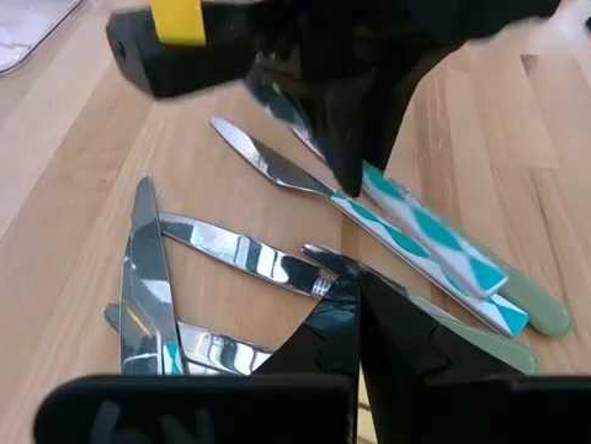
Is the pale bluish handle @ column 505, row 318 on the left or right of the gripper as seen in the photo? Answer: Right.
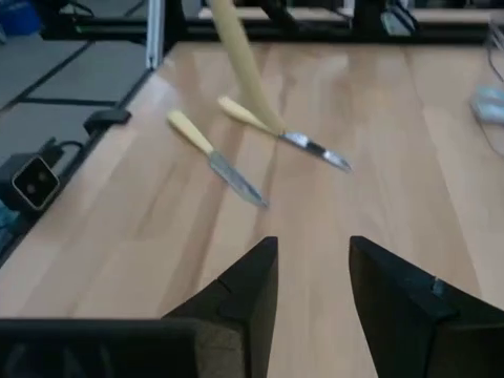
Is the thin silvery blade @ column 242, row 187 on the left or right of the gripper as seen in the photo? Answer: Left.
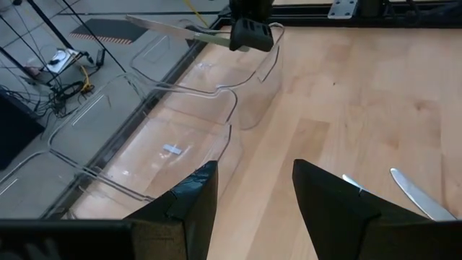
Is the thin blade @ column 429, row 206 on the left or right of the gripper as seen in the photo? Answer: Right.
